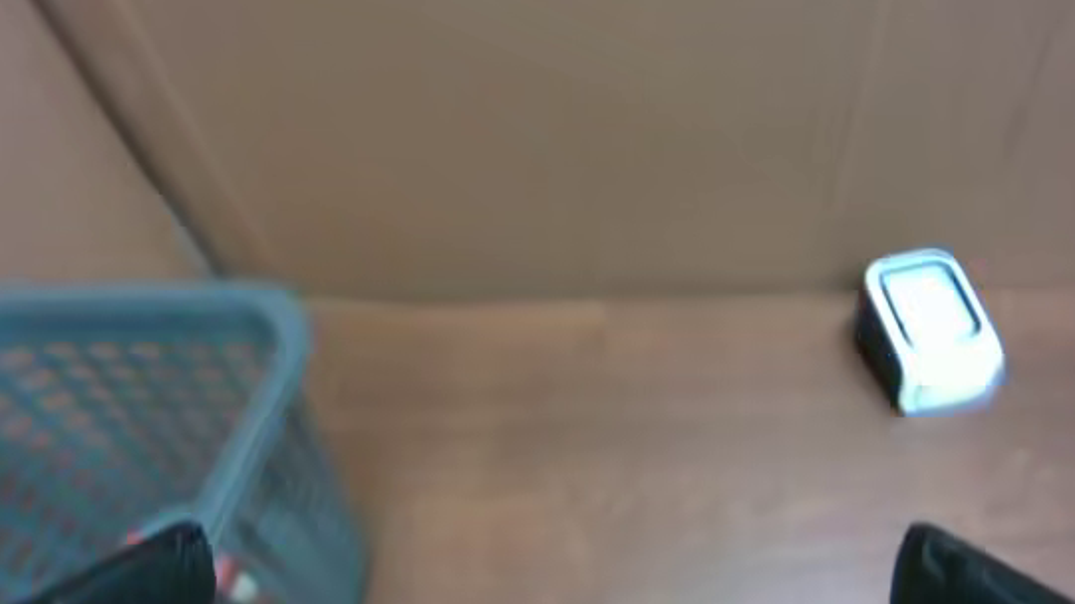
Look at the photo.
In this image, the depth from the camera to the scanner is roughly 23.3 in.
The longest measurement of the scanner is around 6.4 in.
